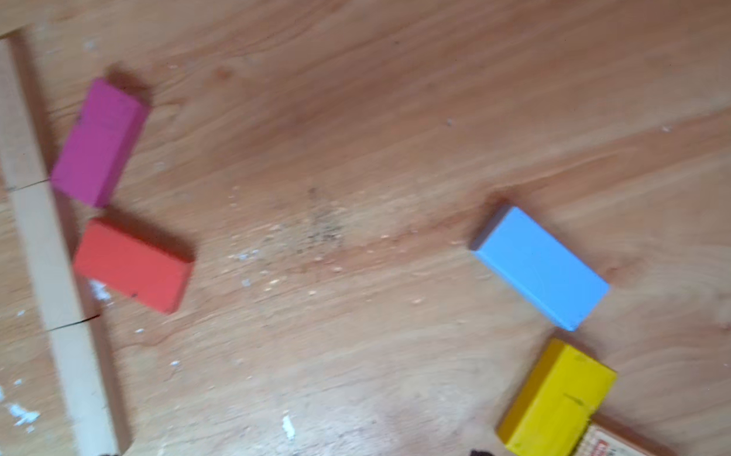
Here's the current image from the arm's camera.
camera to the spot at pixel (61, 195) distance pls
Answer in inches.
About 7.9 inches.

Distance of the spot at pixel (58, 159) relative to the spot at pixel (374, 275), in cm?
About 18.5 centimeters.

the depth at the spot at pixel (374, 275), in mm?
About 224 millimeters.

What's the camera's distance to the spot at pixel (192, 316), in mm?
About 214 millimeters.

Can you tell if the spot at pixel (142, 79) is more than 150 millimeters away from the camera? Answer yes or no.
Yes.

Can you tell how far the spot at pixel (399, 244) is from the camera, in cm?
About 22.5 centimeters.

